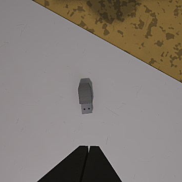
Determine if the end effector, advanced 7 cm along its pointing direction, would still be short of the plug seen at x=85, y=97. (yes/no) Yes.
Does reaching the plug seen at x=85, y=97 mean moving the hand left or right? Left.
